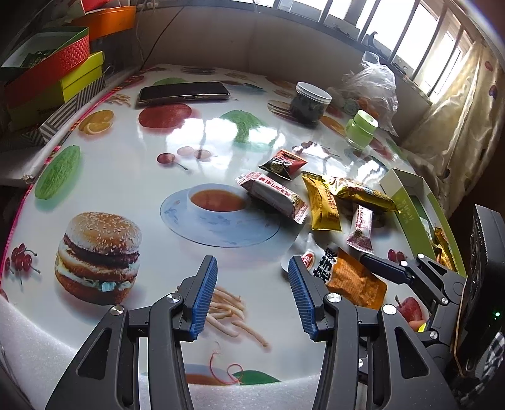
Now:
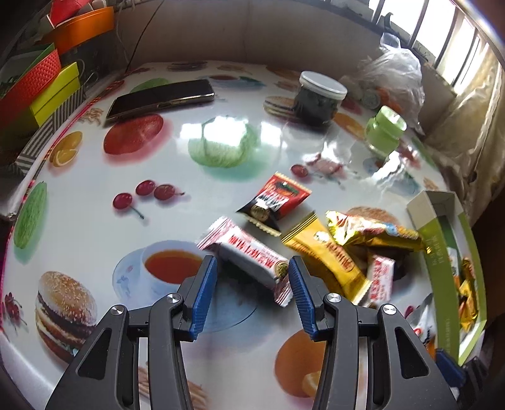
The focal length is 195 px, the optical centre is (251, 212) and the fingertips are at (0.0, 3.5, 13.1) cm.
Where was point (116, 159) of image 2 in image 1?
[153, 131]
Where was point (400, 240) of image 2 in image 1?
[375, 199]
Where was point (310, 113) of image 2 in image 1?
[303, 114]
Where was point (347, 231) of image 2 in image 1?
[336, 187]
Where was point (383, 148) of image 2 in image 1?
[359, 142]
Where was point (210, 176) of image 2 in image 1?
[234, 147]
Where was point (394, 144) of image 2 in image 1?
[368, 138]
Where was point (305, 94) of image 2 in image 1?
[300, 99]
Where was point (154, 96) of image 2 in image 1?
[179, 89]
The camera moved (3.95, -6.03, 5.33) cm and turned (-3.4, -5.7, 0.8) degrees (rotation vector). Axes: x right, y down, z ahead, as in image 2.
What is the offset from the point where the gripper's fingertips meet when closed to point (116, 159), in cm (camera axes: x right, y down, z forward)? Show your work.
Match in image 1: (153, 131)
Lens distortion: too large to triangulate
Depth by eye ≈ 16.8 cm
Right of the camera ≈ -14.6 cm
Down from the camera ≈ -5.7 cm
From the fingertips = (right, down, depth) − fingertips = (-14.6, -5.7, 16.8) − (0.0, 3.5, 13.1) = (-14.6, -9.2, 3.7) cm
Would closing now pinch that exact spot? no
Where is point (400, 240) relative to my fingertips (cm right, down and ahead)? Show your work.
Match in image 1: (375, 199)
Lens distortion: too large to triangulate
Depth by eye ≈ 14.6 cm
Right of the camera ≈ 14.4 cm
Down from the camera ≈ 2.8 cm
From the fingertips = (right, down, depth) − fingertips = (14.4, 2.8, 14.6) − (0.0, 3.5, 13.1) = (14.4, -0.7, 1.5) cm
Would closing now pinch that exact spot? no
